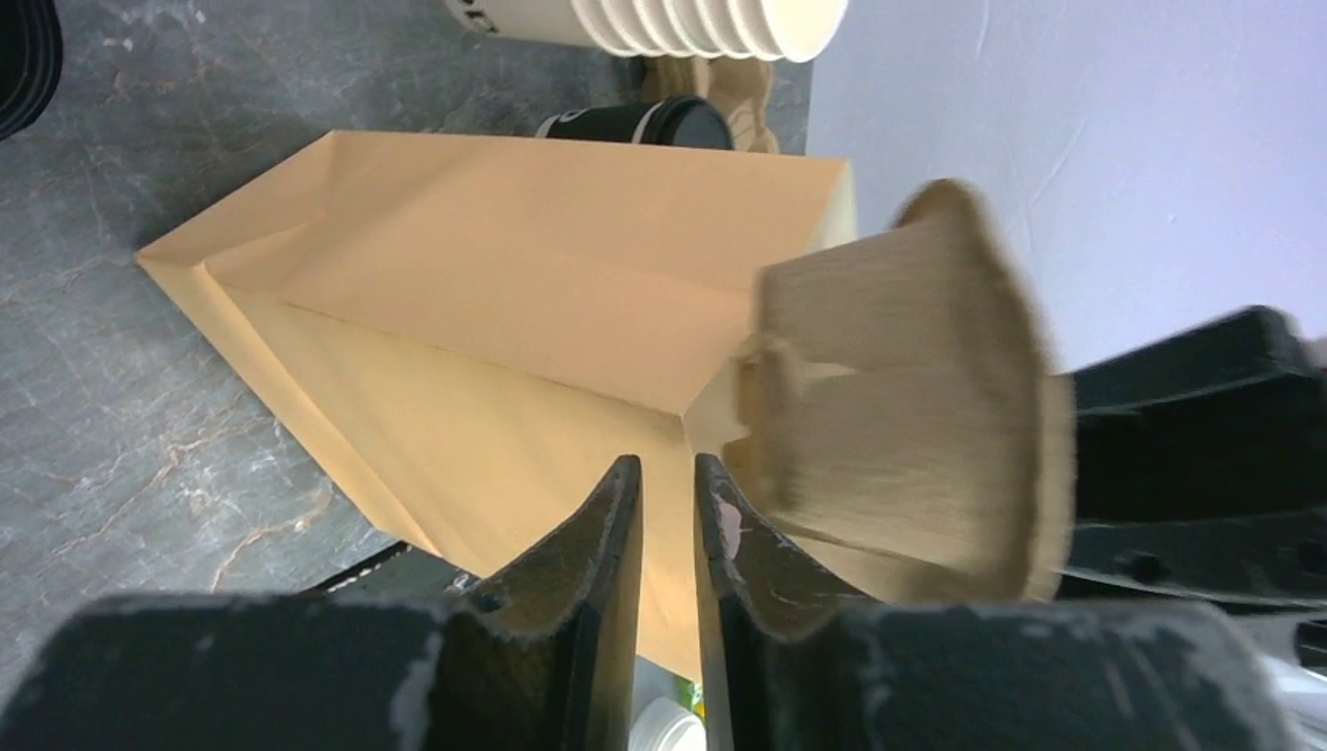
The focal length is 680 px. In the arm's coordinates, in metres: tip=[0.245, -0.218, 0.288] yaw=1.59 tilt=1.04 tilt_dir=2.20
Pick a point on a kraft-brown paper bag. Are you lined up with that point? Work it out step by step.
Kraft-brown paper bag: at (467, 296)
Where the gripper would land if lowered straight down: (449, 389)
Error right in the picture ≈ 0.015 m
Error up in the picture ≈ 0.023 m
Picture right, in the arm's axes = (cos(yaw), sin(yaw)) = (cos(1.59), sin(1.59)) = (-0.019, 1.000)
Picture up, in the arm's axes = (-sin(yaw), cos(yaw)) = (-1.000, -0.019)
Move = error right · picture right + error up · picture up = 0.015 · (-0.019, 1.000) + 0.023 · (-1.000, -0.019) = (-0.023, 0.015) m
Target = tip + move = (0.245, -0.218) + (-0.023, 0.015) = (0.222, -0.203) m
Length of the move = √((-0.023)² + 0.015²) = 0.027 m
Lined up (within 0.02 m)? 0.027 ≥ 0.02, so no
